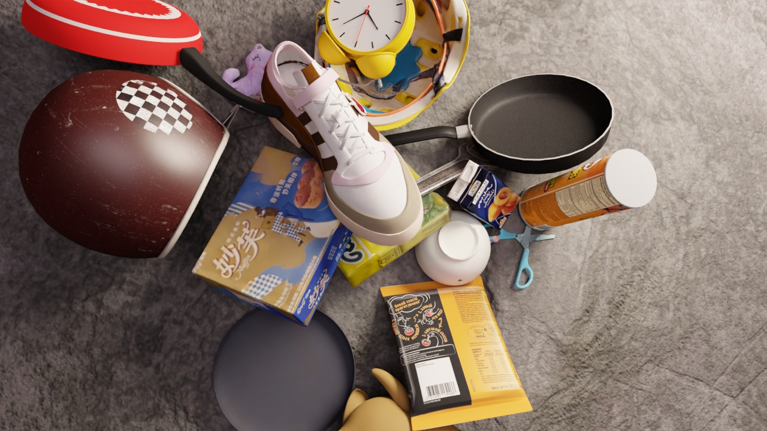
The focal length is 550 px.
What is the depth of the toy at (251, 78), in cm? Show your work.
Edge pixels: (269, 49), (238, 91)
True span parallel to the image plane ≈ 7.6 cm
Apparent span = √((269 − 238)² + (91 − 49)²) = 52 px
Distance from the camera = focal length × true span ÷ apparent span = 550 × 7.6 ÷ 52 = 80.4 cm
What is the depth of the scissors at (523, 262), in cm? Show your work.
Edge pixels: (489, 236), (555, 236)
True span parallel to the image plane ≈ 10.4 cm
Apparent span = 555 − 489 = 66 px
Distance from the camera = focal length × true span ÷ apparent span = 550 × 10.4 ÷ 66 = 86.7 cm
